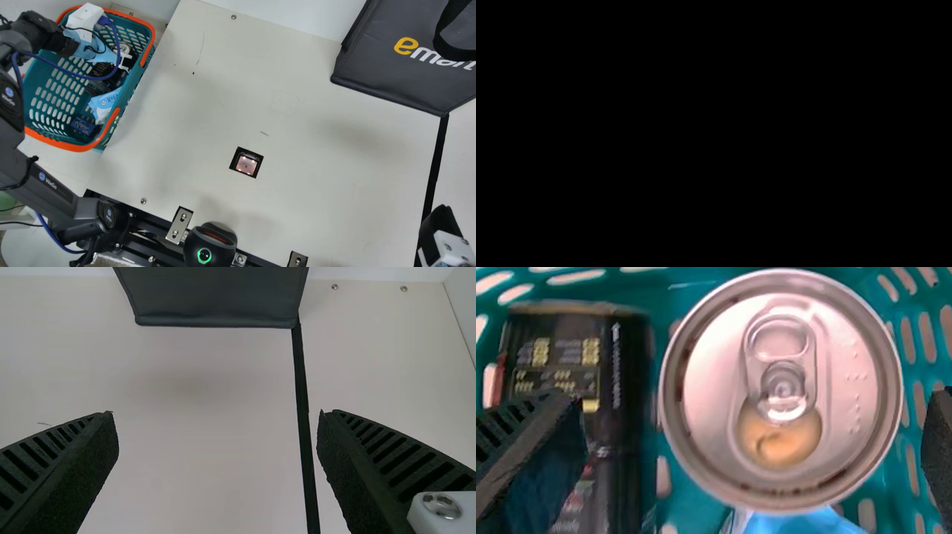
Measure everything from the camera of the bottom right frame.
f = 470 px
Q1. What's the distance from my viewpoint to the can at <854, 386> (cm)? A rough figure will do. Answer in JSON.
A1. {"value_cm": 11}

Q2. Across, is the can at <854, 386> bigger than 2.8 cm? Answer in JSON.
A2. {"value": true}

